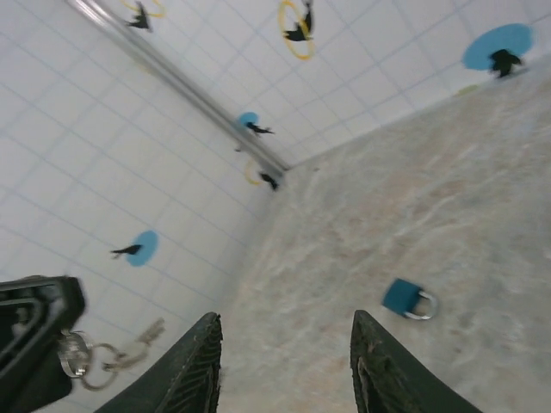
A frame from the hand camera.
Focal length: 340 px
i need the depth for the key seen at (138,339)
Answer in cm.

Approx. 68.9 cm

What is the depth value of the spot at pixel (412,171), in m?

Approx. 0.506 m

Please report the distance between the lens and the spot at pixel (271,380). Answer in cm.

Approx. 46.5 cm

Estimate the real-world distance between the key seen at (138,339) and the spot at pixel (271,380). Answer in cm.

Approx. 35.9 cm

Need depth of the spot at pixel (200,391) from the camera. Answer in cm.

Approx. 8.5 cm

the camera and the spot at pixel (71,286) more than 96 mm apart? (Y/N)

Y

